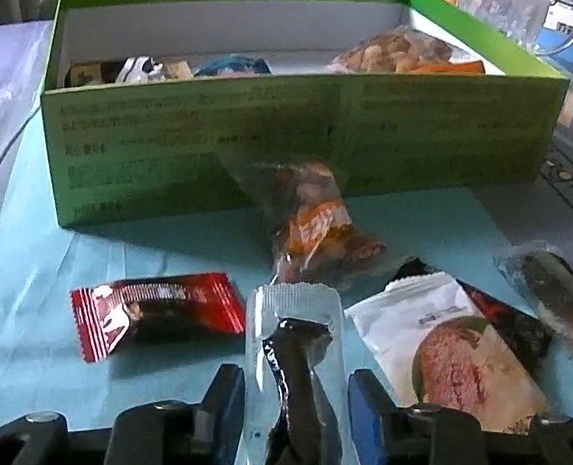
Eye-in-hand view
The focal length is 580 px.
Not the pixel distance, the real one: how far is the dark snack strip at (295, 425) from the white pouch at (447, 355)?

~0.087m.

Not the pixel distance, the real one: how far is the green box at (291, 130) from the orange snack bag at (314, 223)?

~0.053m.

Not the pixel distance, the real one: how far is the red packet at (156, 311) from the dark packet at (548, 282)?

~0.176m.

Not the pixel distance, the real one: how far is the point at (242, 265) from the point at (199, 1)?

~0.255m.

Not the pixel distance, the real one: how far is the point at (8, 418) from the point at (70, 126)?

~0.123m.

